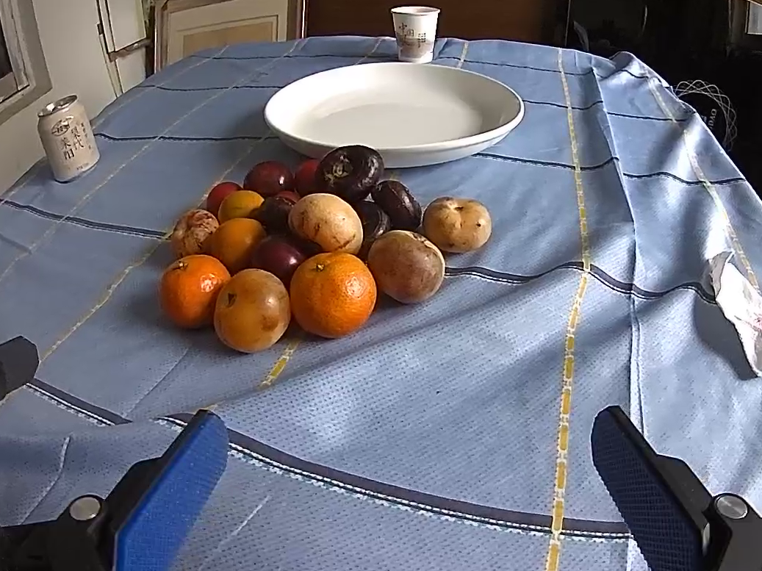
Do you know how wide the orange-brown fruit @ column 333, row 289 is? about 4.5 cm
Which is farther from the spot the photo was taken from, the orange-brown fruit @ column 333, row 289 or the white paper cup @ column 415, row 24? the white paper cup
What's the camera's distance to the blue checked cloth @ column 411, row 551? about 15.4 cm
